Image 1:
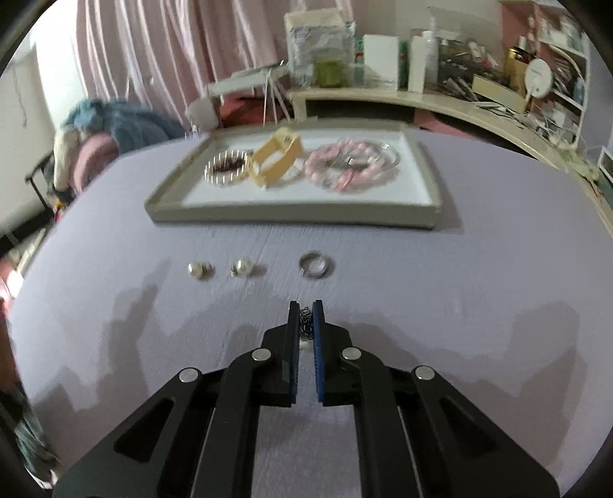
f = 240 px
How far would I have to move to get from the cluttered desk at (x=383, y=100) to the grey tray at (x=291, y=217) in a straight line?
56.9 centimeters
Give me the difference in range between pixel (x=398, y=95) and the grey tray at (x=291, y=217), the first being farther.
34.7 centimeters
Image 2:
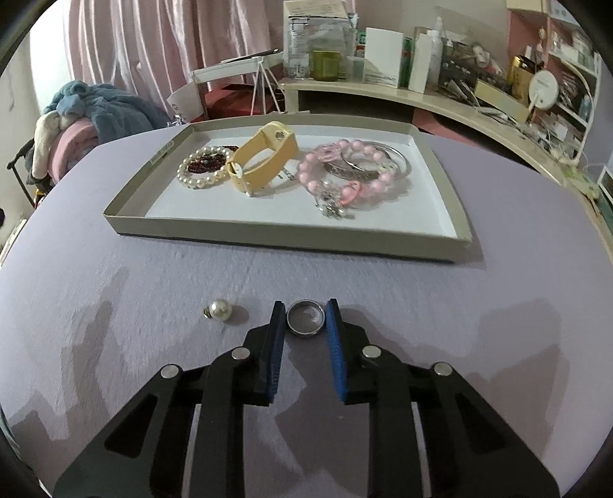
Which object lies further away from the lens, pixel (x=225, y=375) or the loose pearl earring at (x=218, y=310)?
The loose pearl earring at (x=218, y=310)
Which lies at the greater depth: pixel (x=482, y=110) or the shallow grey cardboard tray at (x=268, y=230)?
Pixel (x=482, y=110)
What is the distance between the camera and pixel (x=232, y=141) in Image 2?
27.2 centimeters
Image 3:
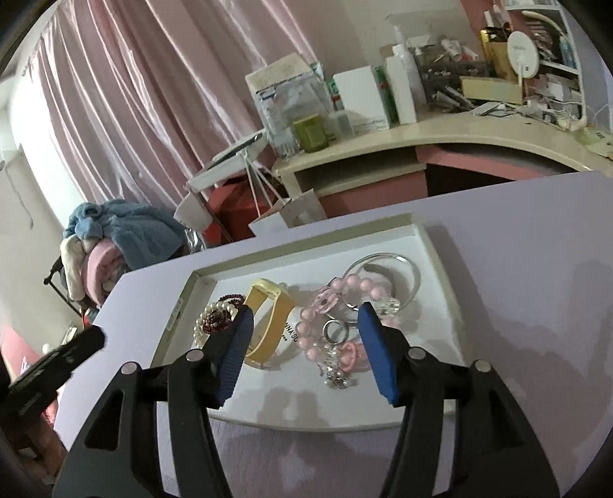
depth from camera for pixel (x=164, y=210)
108.5 centimeters
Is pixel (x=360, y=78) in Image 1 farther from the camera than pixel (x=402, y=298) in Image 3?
Yes
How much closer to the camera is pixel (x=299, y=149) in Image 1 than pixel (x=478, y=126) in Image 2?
15.9 centimeters
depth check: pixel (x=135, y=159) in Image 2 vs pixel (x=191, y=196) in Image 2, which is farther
Pixel (x=135, y=159) in Image 2
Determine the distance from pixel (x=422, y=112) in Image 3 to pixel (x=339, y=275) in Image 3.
67.1 centimeters
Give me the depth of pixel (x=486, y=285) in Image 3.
15.9 centimeters
